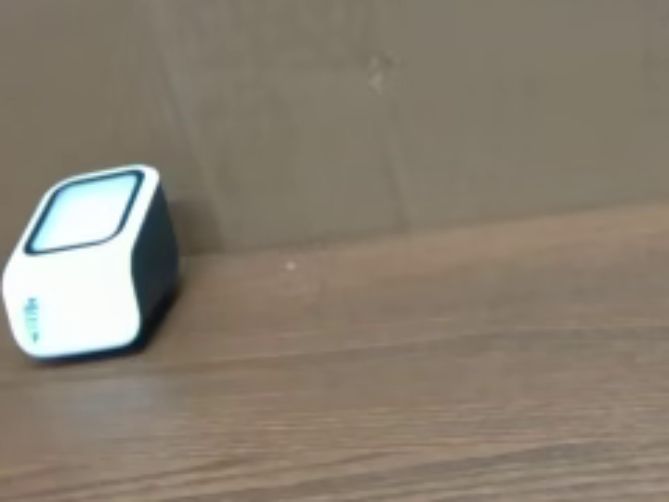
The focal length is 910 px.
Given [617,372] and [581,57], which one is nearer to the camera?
[617,372]

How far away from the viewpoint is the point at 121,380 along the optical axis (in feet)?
1.835

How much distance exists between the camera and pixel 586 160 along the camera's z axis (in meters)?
0.612

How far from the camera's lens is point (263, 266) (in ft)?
2.196

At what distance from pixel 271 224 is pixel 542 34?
244 mm

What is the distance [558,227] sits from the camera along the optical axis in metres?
0.610

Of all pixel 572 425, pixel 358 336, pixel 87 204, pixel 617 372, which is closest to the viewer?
pixel 572 425

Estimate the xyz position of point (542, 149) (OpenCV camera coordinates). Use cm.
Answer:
(14.3, -6.9, 61.7)

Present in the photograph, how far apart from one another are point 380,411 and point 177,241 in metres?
0.262

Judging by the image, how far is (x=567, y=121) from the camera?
1.982 ft

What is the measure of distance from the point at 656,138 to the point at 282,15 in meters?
0.264

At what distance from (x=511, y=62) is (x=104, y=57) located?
29.4 centimetres

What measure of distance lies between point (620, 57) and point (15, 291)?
414 millimetres

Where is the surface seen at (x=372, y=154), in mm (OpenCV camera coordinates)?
(28, -68, 651)

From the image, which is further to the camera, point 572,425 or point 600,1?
point 600,1

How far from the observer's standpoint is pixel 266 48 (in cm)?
63.5

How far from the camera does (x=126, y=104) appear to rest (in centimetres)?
68.3

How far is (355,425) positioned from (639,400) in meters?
0.139

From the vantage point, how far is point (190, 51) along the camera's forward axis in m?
0.651

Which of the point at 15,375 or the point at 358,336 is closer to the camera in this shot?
the point at 358,336

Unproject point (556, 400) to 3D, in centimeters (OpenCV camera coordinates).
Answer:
(10.8, 7.2, 43.3)

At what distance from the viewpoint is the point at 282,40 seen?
24.78 inches

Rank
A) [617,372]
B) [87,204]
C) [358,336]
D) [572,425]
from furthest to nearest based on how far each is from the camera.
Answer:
[87,204] > [358,336] > [617,372] > [572,425]
